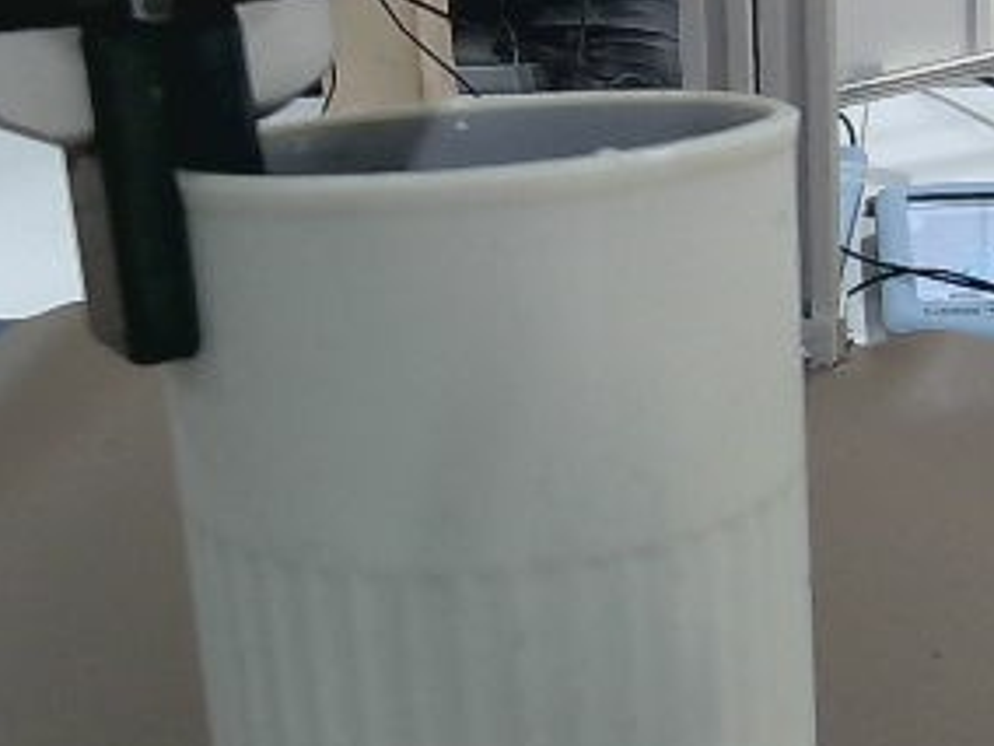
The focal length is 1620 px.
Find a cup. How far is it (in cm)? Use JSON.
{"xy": [491, 394], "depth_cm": 18.0}
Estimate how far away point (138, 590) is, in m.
0.61
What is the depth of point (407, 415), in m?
0.18
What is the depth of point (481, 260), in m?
0.18
